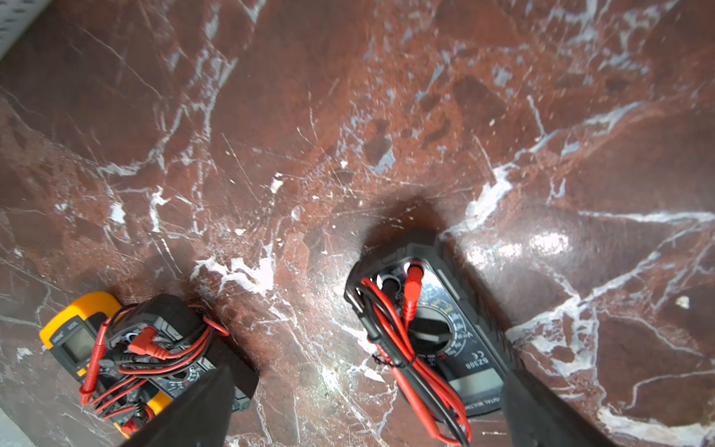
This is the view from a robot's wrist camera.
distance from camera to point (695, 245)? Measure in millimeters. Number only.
140

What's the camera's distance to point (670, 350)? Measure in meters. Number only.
0.163

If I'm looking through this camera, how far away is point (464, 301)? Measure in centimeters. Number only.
15.7

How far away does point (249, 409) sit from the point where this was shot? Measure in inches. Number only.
12.1

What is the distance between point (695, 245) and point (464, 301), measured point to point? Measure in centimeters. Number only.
11.6

